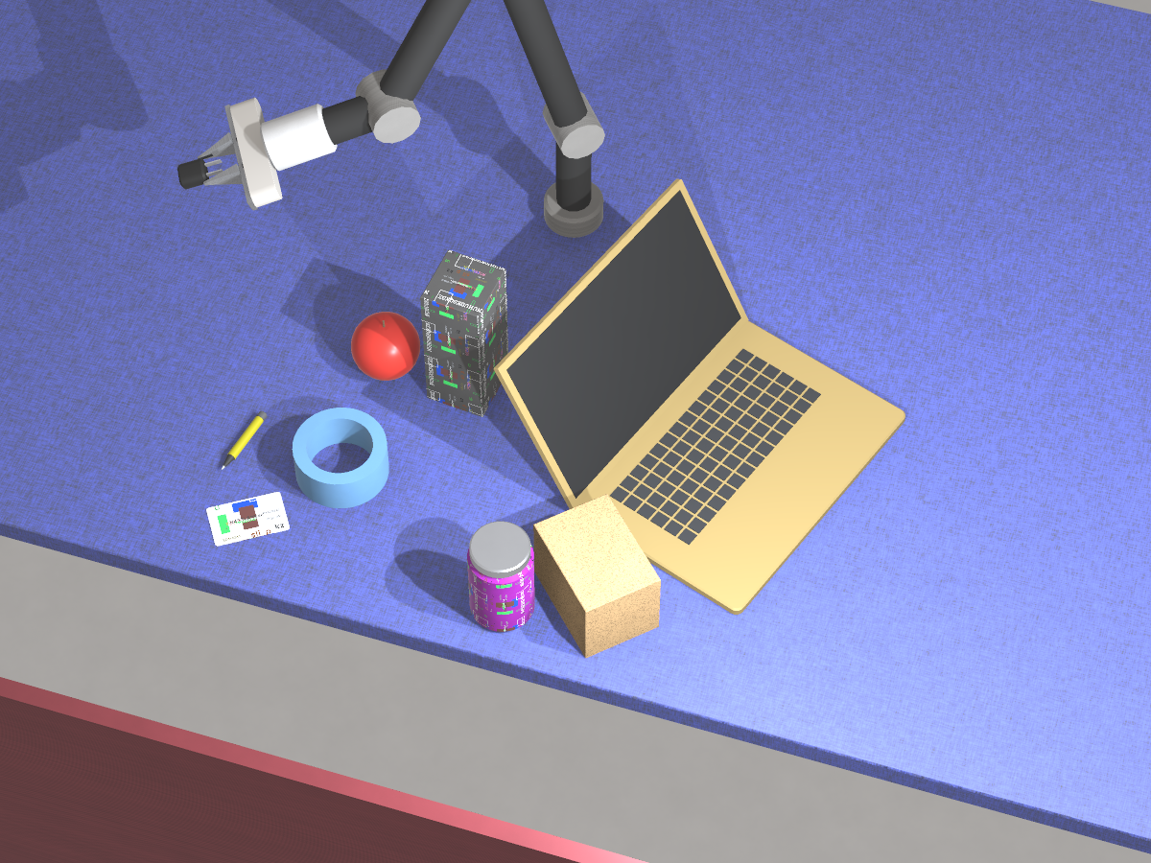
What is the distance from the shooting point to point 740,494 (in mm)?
3314

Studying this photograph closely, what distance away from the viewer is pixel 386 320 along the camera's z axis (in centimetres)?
338.2

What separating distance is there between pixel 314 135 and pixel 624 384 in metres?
0.456

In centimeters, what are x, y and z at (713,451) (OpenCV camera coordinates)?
(15.8, 2.3, 334.8)

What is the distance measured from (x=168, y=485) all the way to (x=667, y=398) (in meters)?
0.582

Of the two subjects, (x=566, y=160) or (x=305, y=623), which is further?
(x=305, y=623)

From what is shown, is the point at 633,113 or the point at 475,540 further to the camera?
the point at 633,113

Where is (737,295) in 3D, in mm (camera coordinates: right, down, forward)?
(191, -160, 3442)

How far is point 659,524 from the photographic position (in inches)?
129.47

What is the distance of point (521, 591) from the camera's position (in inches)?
124.47

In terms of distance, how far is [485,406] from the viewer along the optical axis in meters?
3.387

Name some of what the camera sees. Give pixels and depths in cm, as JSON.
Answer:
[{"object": "box", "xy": [464, 332], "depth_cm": 327.1}, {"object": "jar", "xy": [501, 576], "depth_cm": 312.9}]

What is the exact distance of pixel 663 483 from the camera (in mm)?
3321

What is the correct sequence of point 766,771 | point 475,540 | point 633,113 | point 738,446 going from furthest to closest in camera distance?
point 766,771, point 633,113, point 738,446, point 475,540

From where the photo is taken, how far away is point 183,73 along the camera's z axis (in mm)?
3707

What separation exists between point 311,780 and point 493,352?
0.676 metres

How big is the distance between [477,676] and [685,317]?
915mm

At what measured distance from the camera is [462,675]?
4118 mm
